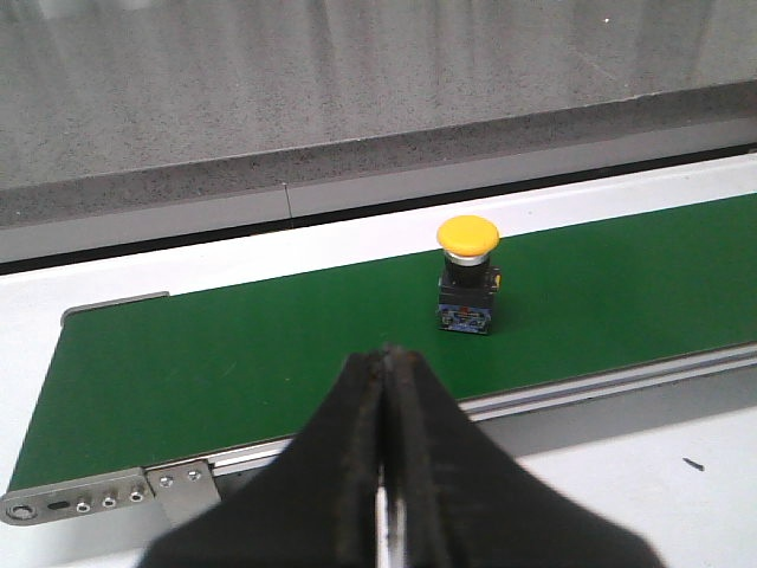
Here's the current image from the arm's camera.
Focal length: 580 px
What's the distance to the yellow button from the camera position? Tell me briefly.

The yellow button lies at roughly 0.35 m from the camera.

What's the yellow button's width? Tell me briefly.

A grasp on the yellow button requires a jaw opening of about 0.04 m.

